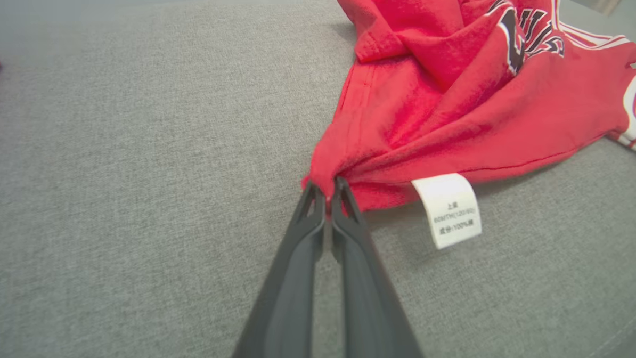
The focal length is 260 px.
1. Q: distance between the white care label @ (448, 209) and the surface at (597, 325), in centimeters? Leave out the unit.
12.6
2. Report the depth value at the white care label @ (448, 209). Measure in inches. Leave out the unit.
4.5
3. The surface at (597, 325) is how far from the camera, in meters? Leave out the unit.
0.138
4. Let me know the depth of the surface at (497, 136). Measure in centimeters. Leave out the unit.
17.6
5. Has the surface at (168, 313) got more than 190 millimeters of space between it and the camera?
no
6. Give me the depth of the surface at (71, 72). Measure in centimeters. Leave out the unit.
19.8
